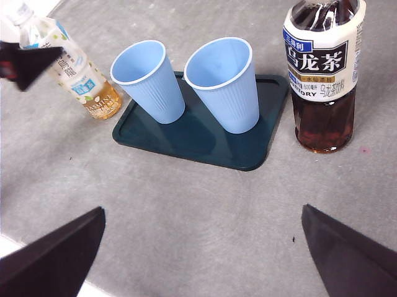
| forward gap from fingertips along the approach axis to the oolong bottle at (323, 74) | 13.7 cm |
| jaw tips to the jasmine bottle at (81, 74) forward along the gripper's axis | 34.2 cm |
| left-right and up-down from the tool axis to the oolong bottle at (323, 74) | right: 9.9 cm, up: 4.4 cm |
